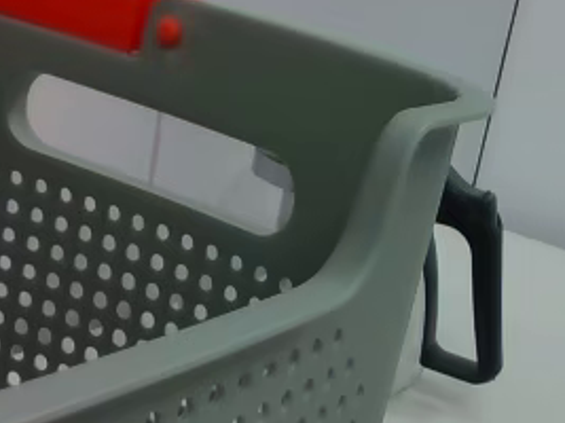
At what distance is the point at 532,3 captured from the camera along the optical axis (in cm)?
95.7

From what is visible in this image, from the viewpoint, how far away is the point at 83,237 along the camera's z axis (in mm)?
439

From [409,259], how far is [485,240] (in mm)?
275

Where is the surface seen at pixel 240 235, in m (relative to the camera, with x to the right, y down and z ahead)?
(-0.013, 0.008, 0.404)

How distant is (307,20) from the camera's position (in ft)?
2.422

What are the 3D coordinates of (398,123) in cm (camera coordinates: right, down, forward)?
(2.6, -2.0, 28.7)

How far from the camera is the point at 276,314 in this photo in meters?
0.256

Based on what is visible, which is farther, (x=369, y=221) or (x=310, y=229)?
(x=310, y=229)

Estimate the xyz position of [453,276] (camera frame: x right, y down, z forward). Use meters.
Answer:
(0.107, 0.040, 0.799)

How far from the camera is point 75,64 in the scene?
43.1 centimetres

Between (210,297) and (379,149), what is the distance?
0.462 ft

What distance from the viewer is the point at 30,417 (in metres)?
0.195

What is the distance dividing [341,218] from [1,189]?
13.4 centimetres

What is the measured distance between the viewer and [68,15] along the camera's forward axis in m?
0.430

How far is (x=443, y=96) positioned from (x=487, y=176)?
66.2cm

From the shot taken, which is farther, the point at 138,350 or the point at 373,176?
the point at 373,176

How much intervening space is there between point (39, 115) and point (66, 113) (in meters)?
0.016

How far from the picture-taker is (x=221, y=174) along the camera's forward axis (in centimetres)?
71.3

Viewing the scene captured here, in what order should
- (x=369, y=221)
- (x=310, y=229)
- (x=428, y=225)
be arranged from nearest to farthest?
(x=369, y=221), (x=428, y=225), (x=310, y=229)

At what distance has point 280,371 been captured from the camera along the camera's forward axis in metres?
0.274

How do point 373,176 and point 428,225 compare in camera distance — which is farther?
point 428,225

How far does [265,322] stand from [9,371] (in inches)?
9.08

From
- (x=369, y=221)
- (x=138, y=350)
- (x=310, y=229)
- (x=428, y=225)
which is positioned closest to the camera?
(x=138, y=350)
